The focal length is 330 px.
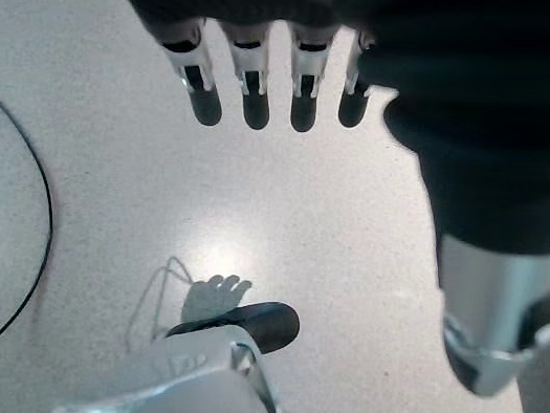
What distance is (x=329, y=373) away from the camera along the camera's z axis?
47.6 cm

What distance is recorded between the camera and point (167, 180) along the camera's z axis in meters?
0.561

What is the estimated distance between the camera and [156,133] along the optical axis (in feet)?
1.937

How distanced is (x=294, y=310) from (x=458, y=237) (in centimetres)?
45.6

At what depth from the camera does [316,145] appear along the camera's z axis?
0.630 metres

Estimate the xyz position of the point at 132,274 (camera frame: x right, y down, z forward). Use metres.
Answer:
(-0.213, 0.102, 0.498)

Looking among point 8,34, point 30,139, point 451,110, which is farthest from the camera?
point 8,34

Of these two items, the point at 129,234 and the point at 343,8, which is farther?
the point at 129,234

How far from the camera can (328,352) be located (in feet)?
1.598

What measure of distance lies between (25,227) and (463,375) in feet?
1.936

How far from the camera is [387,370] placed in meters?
0.489

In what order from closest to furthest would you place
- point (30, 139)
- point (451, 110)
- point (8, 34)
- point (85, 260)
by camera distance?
point (451, 110) → point (85, 260) → point (30, 139) → point (8, 34)

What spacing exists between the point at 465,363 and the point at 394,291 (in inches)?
18.89

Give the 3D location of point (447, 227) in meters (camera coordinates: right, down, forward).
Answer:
(0.041, 0.005, 0.077)

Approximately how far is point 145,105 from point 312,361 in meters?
0.518

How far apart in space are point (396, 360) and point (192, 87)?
0.510m

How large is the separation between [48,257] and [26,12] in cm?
47.3

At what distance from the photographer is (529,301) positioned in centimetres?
7.4

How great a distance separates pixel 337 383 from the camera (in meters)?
0.472

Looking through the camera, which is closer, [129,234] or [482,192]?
[482,192]

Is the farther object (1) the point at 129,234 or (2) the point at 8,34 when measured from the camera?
(2) the point at 8,34

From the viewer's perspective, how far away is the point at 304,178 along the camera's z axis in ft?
1.969

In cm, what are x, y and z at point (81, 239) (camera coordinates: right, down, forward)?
(-29.1, 5.1, 50.7)
